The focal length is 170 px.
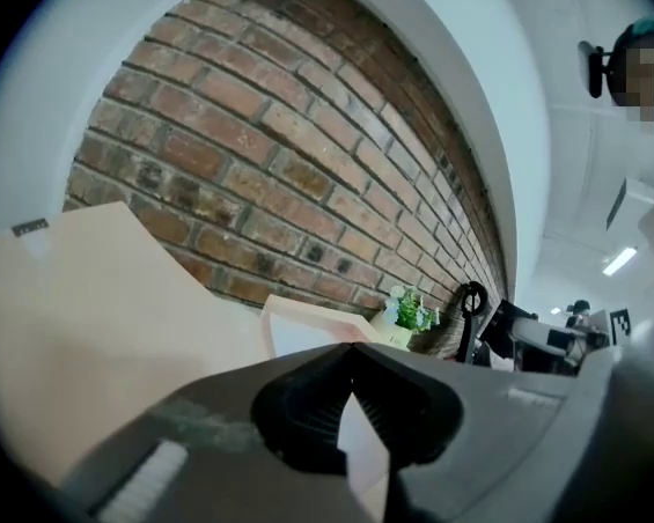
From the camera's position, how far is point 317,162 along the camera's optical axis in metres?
0.292

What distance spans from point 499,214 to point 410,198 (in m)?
0.595

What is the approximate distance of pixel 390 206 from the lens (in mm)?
390

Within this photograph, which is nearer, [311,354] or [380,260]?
[311,354]

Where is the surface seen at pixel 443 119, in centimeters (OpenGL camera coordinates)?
(32.7, 41.2, -34.8)

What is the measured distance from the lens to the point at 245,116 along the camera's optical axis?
0.219 metres

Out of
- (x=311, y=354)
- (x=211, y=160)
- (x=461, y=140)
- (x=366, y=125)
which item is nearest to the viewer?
(x=311, y=354)

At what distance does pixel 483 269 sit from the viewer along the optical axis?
0.818 m

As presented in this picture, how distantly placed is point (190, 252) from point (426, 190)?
22.12 inches

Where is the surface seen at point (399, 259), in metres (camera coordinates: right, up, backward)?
(0.206, 0.004, -0.468)

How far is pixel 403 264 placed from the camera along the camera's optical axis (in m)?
0.481

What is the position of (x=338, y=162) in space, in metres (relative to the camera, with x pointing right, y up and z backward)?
(0.019, 0.190, -0.306)

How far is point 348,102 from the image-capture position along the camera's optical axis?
0.264m

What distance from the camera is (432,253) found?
1.734 ft

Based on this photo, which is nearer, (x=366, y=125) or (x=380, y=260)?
(x=366, y=125)

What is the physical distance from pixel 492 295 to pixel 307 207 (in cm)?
182.9

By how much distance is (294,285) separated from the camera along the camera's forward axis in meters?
0.365

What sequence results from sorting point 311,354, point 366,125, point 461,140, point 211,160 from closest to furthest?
point 311,354
point 211,160
point 366,125
point 461,140

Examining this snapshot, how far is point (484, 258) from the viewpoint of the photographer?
0.778 metres

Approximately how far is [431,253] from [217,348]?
607 mm

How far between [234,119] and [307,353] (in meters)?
0.329

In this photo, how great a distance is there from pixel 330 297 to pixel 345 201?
0.224 m
